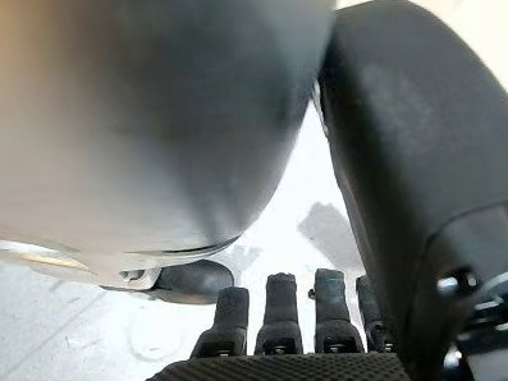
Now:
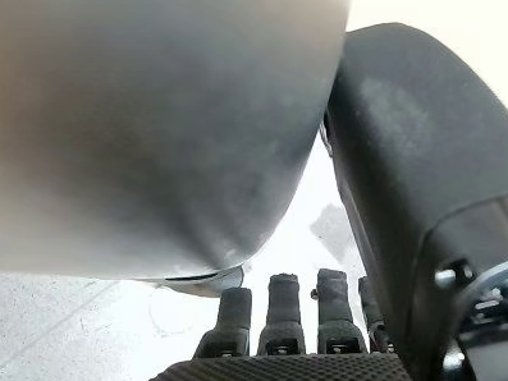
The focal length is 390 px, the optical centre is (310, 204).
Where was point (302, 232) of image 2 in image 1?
[291, 232]
